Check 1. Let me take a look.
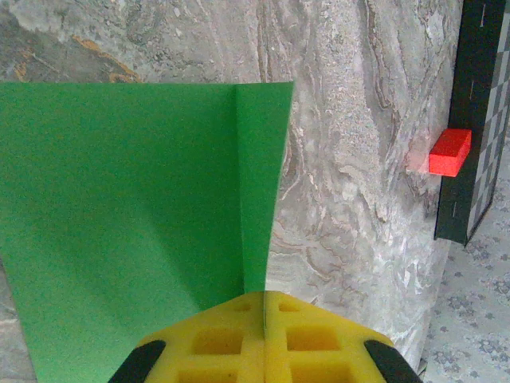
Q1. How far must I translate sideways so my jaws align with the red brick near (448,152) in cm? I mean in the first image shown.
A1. For the red brick near (448,152): 21.8 centimetres right.

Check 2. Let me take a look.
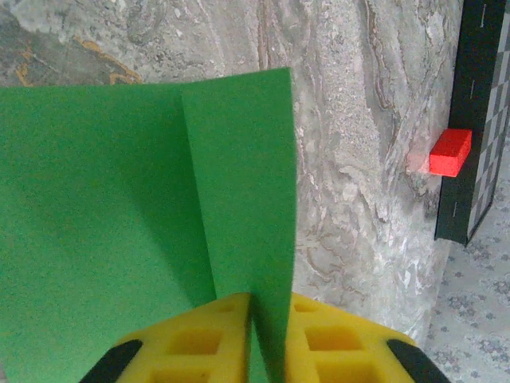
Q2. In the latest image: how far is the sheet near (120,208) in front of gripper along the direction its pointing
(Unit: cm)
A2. The sheet near (120,208): 2.3 centimetres.

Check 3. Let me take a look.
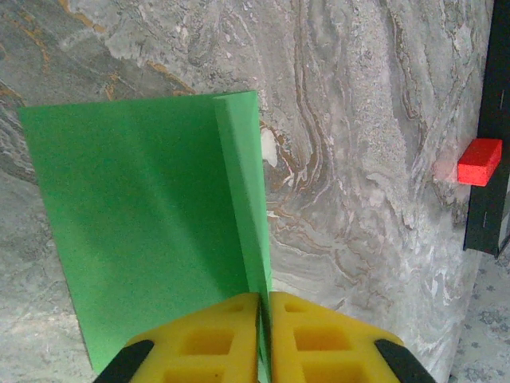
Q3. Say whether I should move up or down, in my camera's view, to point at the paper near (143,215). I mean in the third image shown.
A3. It's up.

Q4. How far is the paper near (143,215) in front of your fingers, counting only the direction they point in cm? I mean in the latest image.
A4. 2.6 centimetres in the pointing direction.

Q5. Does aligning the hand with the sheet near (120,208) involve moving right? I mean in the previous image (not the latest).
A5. no

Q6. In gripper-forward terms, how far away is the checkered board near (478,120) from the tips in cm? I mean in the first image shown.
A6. About 31.8 centimetres along the axis.

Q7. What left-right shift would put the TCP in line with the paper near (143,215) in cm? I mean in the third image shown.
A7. I'd say 4.2 centimetres left.

